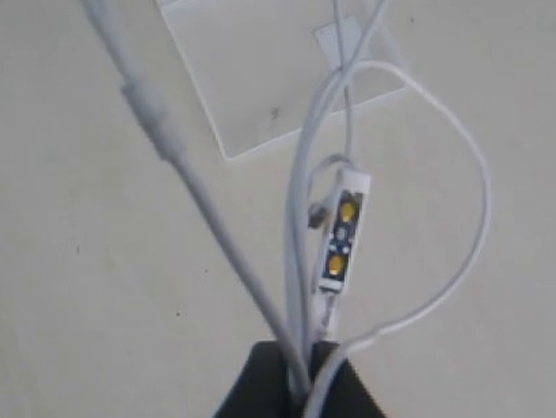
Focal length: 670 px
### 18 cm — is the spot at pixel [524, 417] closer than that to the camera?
No.

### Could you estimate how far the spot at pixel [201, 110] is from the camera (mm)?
365

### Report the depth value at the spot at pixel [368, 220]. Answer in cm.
35.2

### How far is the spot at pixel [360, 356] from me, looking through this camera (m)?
0.339

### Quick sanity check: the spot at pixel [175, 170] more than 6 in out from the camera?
Yes.

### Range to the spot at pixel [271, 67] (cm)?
36.8

